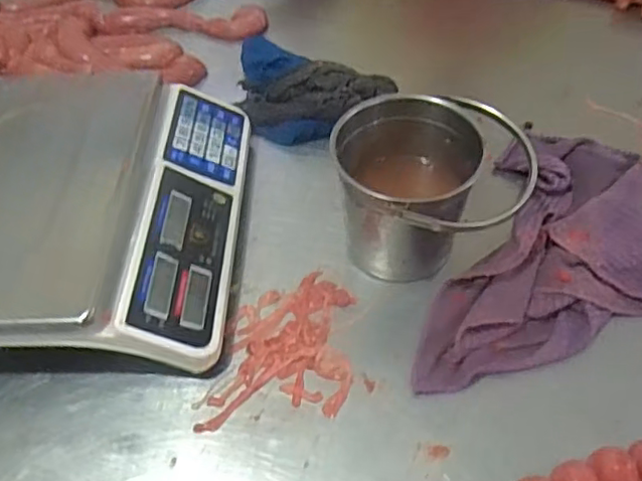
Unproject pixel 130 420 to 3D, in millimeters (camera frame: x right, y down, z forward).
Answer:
(-164, 154, 532)

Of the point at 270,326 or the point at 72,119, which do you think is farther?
the point at 72,119

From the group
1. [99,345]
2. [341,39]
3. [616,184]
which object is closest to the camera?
[99,345]

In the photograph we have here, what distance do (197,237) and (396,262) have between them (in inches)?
7.47

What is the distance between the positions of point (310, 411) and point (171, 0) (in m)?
0.66

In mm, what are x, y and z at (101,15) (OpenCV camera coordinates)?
(-312, -319, 878)

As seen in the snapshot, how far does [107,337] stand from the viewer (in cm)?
49.6

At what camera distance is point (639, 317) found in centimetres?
56.4

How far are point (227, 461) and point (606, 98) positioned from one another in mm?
605

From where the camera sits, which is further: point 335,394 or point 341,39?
point 341,39

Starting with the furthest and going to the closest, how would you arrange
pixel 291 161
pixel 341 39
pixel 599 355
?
pixel 341 39 → pixel 291 161 → pixel 599 355

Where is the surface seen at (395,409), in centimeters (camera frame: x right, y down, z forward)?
(6.4, 14.4, 52.8)

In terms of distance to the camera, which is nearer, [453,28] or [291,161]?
[291,161]

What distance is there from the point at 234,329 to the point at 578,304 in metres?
0.32

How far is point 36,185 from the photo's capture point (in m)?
0.58

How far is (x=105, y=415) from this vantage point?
0.54 meters

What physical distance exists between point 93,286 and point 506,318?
1.171 ft

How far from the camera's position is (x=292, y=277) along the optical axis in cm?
62.7

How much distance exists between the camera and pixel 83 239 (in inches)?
21.36

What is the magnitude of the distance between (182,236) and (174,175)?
72 millimetres

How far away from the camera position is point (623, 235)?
1.970ft

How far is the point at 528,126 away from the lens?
73.1 cm

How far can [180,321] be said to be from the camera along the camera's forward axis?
528 mm
